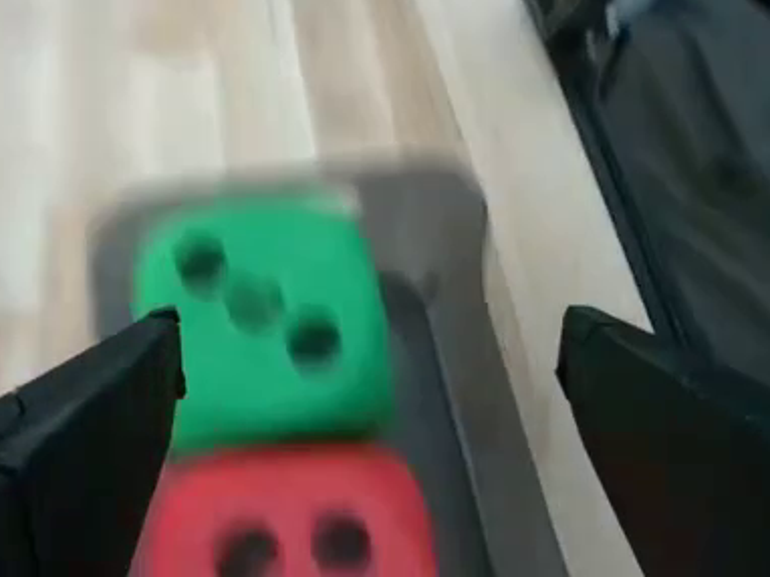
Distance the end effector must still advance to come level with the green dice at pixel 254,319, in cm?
About 8.0 centimeters
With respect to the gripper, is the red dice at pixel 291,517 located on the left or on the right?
Left
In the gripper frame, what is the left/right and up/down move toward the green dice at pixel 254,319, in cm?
Left by 2.9 centimeters, down by 4.1 centimeters
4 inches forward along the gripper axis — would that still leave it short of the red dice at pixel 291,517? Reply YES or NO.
NO
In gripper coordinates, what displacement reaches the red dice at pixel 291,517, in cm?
Left by 1.7 centimeters, down by 8.2 centimeters, forward by 4.3 centimeters
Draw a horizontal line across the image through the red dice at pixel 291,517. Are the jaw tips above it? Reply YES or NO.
YES
